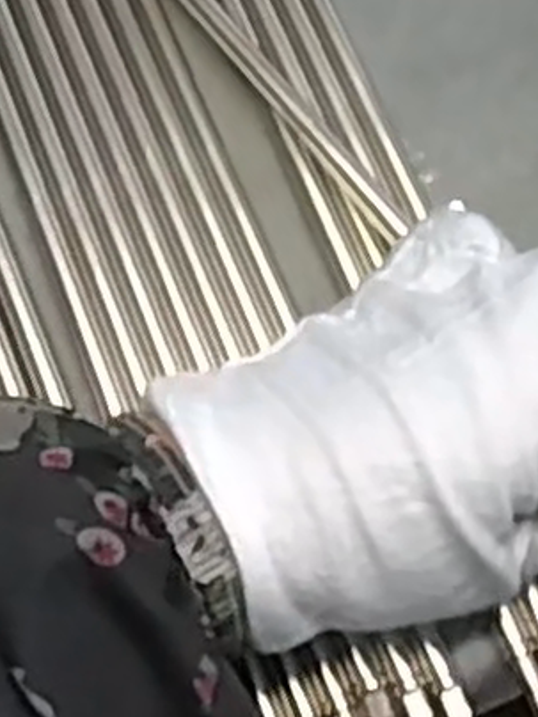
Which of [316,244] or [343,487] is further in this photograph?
[316,244]

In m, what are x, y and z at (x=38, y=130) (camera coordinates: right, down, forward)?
(-0.063, -0.062, 0.335)

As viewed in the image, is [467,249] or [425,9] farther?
[425,9]

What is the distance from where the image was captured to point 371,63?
343mm

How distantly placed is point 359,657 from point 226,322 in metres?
0.086

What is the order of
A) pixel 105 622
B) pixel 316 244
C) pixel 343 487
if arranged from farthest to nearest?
pixel 316 244 → pixel 343 487 → pixel 105 622

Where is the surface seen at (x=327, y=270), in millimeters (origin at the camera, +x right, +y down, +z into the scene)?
(15, -23, 325)

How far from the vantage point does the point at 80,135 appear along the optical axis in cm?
33.4

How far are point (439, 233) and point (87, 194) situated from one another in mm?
95

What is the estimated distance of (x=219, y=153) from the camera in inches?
13.14

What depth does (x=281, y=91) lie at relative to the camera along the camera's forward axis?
0.340m

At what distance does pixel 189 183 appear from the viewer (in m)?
0.331

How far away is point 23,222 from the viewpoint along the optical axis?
32.6 centimetres

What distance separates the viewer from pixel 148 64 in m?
0.343

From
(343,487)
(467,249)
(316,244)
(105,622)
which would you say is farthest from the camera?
(316,244)

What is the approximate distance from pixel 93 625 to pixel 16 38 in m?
0.184

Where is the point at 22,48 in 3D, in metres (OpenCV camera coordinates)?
(-0.069, -0.086, 0.343)

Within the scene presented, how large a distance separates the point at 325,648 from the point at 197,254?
0.102m

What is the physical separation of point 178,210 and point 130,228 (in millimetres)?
13

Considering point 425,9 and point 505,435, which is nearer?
point 505,435

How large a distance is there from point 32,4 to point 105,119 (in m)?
0.044

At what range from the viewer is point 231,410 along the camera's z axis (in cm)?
26.1

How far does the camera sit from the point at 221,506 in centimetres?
24.7
